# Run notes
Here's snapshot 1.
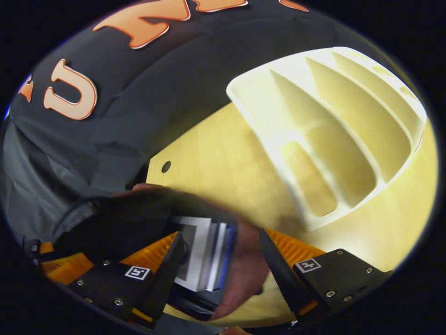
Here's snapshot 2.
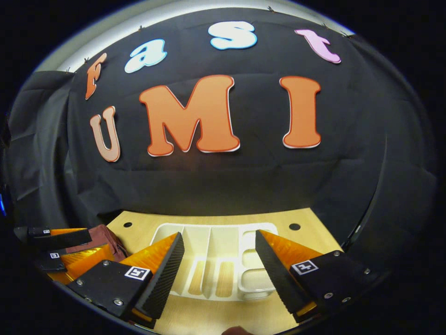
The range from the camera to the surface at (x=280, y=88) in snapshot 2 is 408 millimeters.
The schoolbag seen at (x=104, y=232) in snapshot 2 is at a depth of 405 millimeters.
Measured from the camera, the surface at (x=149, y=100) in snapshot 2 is 464 millimeters away.
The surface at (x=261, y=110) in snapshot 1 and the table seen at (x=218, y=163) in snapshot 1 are 206 millimeters apart.
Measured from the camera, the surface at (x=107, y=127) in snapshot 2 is 525 millimeters away.
